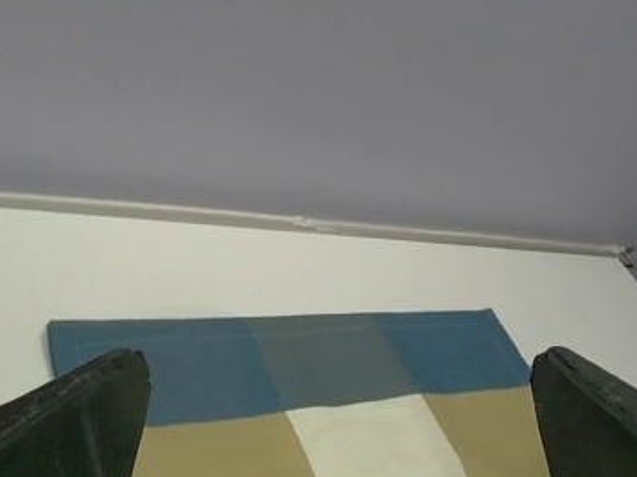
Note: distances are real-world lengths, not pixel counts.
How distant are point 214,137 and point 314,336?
9.10 inches

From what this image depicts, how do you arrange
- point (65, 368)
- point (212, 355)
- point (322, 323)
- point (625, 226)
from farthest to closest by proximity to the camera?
1. point (625, 226)
2. point (322, 323)
3. point (212, 355)
4. point (65, 368)

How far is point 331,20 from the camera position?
68.2 centimetres

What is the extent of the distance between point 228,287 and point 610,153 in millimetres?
543

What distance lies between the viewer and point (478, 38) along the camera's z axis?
73.8cm

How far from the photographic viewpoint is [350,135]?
779 millimetres

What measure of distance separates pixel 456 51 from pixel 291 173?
0.221 m

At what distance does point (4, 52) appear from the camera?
626mm

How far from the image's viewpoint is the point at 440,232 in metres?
0.893

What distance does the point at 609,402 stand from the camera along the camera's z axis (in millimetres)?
101

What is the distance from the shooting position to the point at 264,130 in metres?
0.746

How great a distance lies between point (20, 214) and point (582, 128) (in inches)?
25.40

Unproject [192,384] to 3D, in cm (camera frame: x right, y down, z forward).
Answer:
(-10.3, 12.1, 58.1)

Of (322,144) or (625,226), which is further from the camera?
(625,226)

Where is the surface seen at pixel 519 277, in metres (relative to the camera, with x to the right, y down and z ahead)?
(0.256, 0.049, 0.877)

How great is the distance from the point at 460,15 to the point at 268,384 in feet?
1.357

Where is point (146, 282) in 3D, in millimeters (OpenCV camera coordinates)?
(-158, 41, 659)

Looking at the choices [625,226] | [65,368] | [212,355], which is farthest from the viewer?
[625,226]

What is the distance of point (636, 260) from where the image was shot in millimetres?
1054

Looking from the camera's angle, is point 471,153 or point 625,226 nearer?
point 471,153

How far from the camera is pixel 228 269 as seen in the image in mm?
710

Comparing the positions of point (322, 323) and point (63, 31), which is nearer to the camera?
point (63, 31)

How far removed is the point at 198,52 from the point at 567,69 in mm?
415
